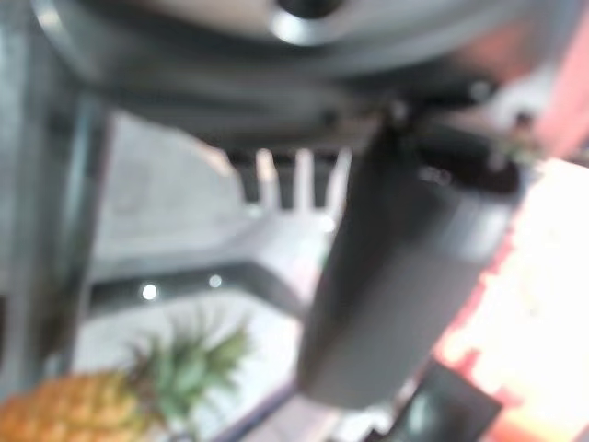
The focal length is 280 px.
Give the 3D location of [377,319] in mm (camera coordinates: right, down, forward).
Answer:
(17, 22, 69)

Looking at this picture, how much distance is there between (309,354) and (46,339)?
0.226 meters

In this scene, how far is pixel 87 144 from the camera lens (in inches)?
6.50

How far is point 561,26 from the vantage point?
0.198 feet

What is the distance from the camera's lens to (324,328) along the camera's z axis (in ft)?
0.257

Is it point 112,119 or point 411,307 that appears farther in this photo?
point 112,119

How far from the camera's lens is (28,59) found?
0.134m

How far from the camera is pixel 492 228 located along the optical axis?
0.158ft

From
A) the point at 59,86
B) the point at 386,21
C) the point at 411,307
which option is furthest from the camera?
the point at 59,86

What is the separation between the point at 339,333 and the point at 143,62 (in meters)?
0.074

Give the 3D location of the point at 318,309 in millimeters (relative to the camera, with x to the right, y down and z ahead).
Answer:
(3, 22, 78)

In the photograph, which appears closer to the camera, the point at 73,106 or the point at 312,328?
the point at 312,328

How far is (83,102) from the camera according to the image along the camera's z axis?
15.4cm

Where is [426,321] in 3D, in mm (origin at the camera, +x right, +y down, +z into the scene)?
(30, 22, 69)

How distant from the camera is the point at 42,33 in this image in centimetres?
13.1

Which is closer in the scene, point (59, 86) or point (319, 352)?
point (319, 352)

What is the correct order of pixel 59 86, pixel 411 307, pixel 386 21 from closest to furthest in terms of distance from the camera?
pixel 386 21
pixel 411 307
pixel 59 86

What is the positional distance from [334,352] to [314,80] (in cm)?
7.2

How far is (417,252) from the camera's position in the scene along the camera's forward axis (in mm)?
52

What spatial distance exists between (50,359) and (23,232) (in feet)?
0.359

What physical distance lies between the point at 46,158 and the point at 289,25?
0.619 feet

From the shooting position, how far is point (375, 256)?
0.057m

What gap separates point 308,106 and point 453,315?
0.064m
